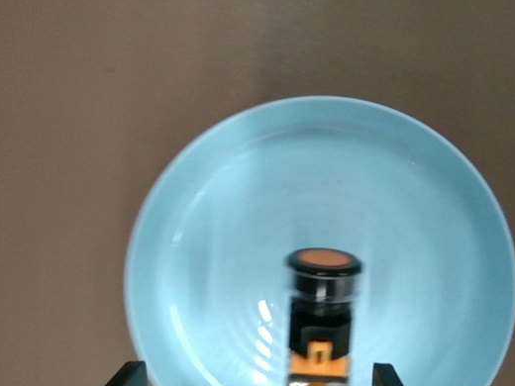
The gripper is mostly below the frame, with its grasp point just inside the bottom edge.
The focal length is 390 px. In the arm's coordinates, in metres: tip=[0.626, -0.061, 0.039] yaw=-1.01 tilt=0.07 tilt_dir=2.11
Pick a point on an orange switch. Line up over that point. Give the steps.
Orange switch: pixel (322, 315)
Where the gripper would land: (269, 353)
Gap right in the image: about 0.026 m
Gap up in the image: about 0.028 m
Image right, in the arm's axes = (cos(yaw), sin(yaw)) = (cos(-1.01), sin(-1.01)) = (0.532, -0.847)
Image up, in the arm's axes = (-sin(yaw), cos(yaw)) = (0.847, 0.532)
Move = gap right * image right + gap up * image up = 0.026 * (0.532, -0.847) + 0.028 * (0.847, 0.532) = (0.038, -0.007) m
Goal = tip + move = (0.626, -0.061) + (0.038, -0.007) = (0.664, -0.068) m
Distance to move = sqrt(0.038^2 + (-0.007)^2) = 0.039 m
Already lined up (within 0.02 m)? 0.039 >= 0.02, so no
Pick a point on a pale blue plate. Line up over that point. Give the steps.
Pale blue plate: pixel (410, 196)
Where the gripper would land: (269, 353)
Gap right in the image: about 0.070 m
Gap up in the image: about 0.080 m
Image right, in the arm's axes = (cos(yaw), sin(yaw)) = (cos(-1.01), sin(-1.01)) = (0.532, -0.847)
Image up, in the arm's axes = (-sin(yaw), cos(yaw)) = (0.847, 0.532)
Move = gap right * image right + gap up * image up = 0.070 * (0.532, -0.847) + 0.080 * (0.847, 0.532) = (0.105, -0.017) m
Goal = tip + move = (0.626, -0.061) + (0.105, -0.017) = (0.731, -0.078) m
Distance to move = sqrt(0.105^2 + (-0.017)^2) = 0.106 m
Already lined up (within 0.02 m)? 0.106 >= 0.02, so no
